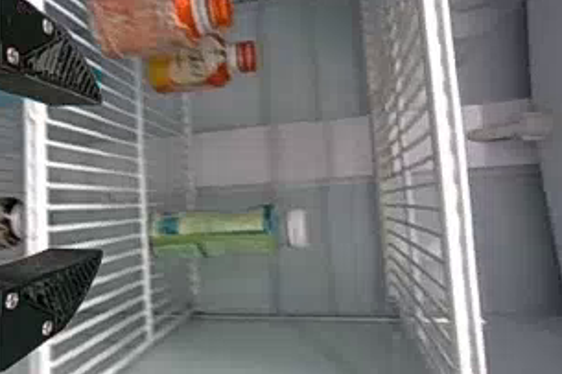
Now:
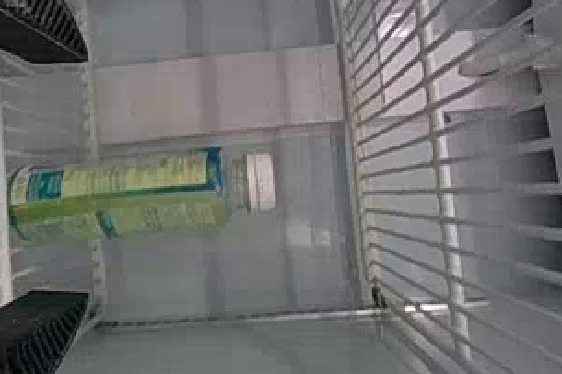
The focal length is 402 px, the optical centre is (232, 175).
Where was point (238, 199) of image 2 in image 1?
[283, 240]
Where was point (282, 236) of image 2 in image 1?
[327, 261]
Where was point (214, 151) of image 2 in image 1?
[268, 209]
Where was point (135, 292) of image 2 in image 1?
[219, 292]
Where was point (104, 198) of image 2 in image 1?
[201, 235]
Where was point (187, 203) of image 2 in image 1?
[251, 241]
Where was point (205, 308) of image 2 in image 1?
[268, 307]
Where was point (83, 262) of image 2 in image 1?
[185, 269]
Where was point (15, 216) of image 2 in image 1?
[152, 243]
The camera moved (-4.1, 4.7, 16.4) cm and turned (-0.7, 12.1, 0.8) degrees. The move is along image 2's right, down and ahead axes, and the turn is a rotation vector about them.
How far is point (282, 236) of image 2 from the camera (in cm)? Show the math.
Match in image 1: (327, 261)
Lens distortion: small
Corrected for the turn = (327, 261) rotated by (0.7, -12.1, -0.8) degrees = (241, 253)
Shift in x = 241 − 282 = -41 px
Pixels from centre = 241 − 232 = 9 px
Depth = (focal length × move right − pixels from centre × move ahead) ÷ shift = (402 × (-4.1) − 9 × 16.4) ÷ (-41) = (-1648.2 − 147.6) ÷ (-41) = -1795.8 ÷ (-41) = 43.8 cm
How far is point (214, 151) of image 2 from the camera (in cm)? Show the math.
Match in image 1: (268, 209)
Lens distortion: small
Corrected for the turn = (268, 209) rotated by (0.7, -12.1, -0.8) degrees = (183, 204)
Shift in y = 204 − 151 = 53 px
Pixels from centre = 204 − 175 = 29 px
Depth = (focal length × move down − pixels from centre × move ahead) ÷ shift = (402 × 4.7 − 29 × 16.4) ÷ 53 = (1889.4 − 475.6) ÷ 53 = 1413.8 ÷ 53 = 26.7 cm
